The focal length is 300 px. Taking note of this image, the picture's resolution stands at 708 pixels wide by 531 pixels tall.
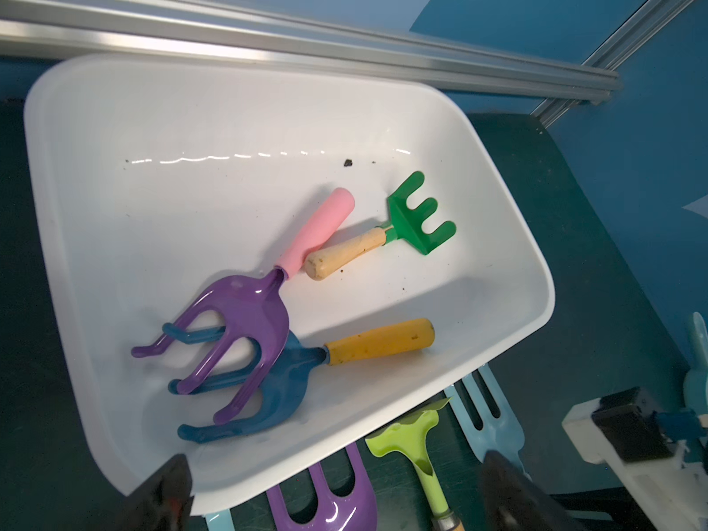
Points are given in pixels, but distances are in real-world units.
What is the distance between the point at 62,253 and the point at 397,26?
1.092 feet

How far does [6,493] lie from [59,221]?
0.14m

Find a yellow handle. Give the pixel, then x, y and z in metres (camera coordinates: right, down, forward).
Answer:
[379,341], at (0.020, 0.057, 0.233)

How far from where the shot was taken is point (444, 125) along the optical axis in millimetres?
330

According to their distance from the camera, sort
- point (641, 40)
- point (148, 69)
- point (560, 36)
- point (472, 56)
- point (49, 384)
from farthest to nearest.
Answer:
point (641, 40) > point (560, 36) > point (472, 56) > point (148, 69) > point (49, 384)

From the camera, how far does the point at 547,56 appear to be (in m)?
0.45

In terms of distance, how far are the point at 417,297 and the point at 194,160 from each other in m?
0.22

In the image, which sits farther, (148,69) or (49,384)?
(148,69)

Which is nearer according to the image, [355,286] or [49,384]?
[49,384]

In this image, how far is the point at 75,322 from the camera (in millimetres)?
118

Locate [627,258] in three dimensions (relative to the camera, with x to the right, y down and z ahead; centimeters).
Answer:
(46.0, -1.0, 53.2)

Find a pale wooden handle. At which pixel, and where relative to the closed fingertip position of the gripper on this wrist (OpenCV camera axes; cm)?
[379,240], offset (2.9, -7.6, 18.8)

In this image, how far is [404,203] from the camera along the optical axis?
313mm

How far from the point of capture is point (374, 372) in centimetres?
23.4

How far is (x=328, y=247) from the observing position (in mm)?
253

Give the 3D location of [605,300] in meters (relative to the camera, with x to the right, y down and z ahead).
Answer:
(0.352, 0.048, 0.439)

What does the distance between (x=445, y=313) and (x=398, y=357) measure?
7.7 cm

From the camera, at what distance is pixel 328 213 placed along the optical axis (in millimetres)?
262

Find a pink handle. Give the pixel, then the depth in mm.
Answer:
(317, 230), 254 mm

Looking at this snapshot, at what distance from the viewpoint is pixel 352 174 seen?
308 mm
